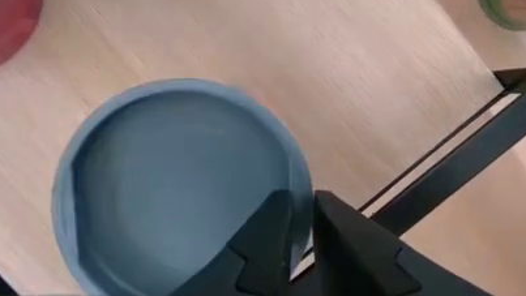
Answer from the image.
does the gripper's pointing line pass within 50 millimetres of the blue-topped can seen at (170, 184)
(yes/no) Yes.
